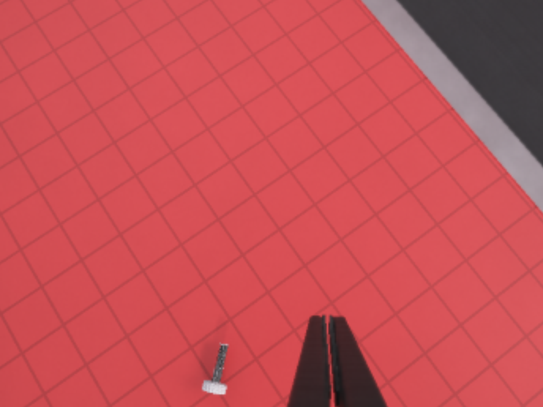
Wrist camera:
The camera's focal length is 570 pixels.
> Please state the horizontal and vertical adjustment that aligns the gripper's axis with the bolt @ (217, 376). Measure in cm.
left by 4 and down by 8
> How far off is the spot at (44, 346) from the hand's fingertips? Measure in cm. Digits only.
16
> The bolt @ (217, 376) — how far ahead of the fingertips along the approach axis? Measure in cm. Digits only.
7
